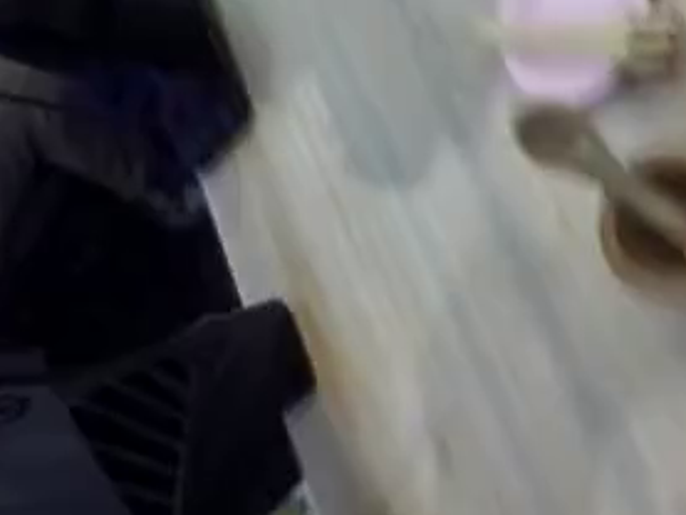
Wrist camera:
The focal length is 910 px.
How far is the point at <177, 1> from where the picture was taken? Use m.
0.600
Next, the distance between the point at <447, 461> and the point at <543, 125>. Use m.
0.227
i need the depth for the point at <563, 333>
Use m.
0.409
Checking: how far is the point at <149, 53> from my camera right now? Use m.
0.597
